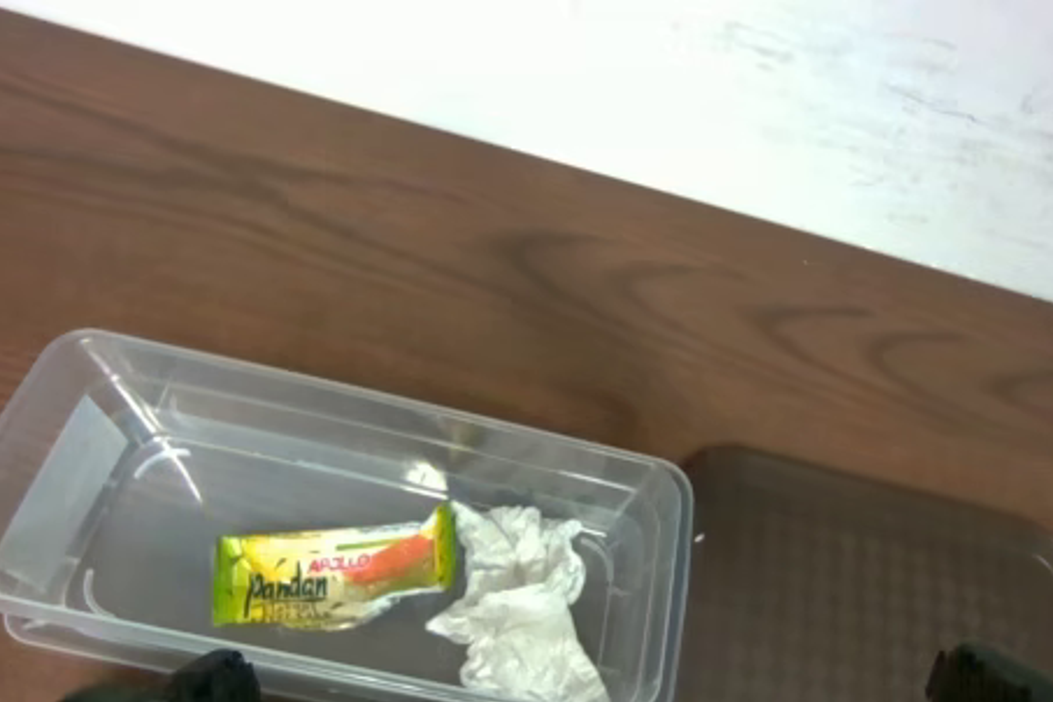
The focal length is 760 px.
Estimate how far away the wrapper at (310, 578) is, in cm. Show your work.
Real size ≈ 13.1 cm
Edge pixels: (210, 594), (456, 556)
Apparent size = √((456 - 210)² + (594 - 556)²) = 249 px
Distance from the camera = focal length × real size / apparent size = 760 × 13.1 / 249 = 40.0 cm
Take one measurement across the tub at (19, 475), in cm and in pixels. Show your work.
Real size ≈ 16.9 cm
Edge pixels: (281, 695), (346, 386)
Apparent size = √((346 - 281)² + (695 - 386)²) = 316 px
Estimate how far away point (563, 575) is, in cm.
42.5
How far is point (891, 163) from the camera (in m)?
0.561
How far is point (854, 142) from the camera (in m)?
0.551
